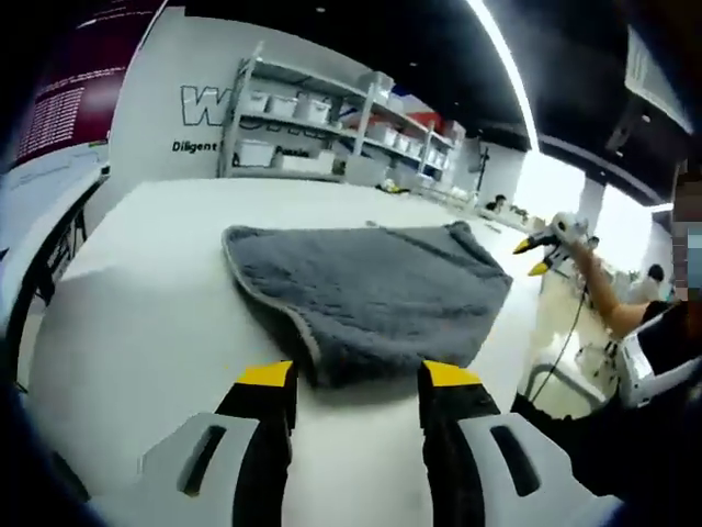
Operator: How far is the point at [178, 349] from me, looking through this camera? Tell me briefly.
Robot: The point at [178, 349] has a depth from the camera of 0.128 meters.
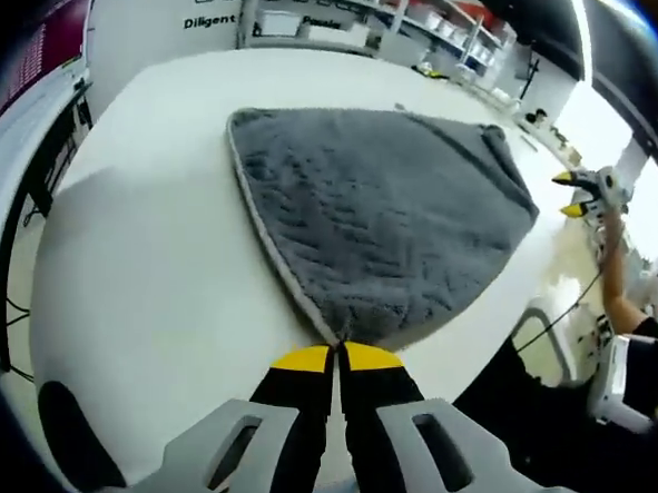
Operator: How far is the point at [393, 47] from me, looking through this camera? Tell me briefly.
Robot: The point at [393, 47] has a depth from the camera of 1.629 meters.
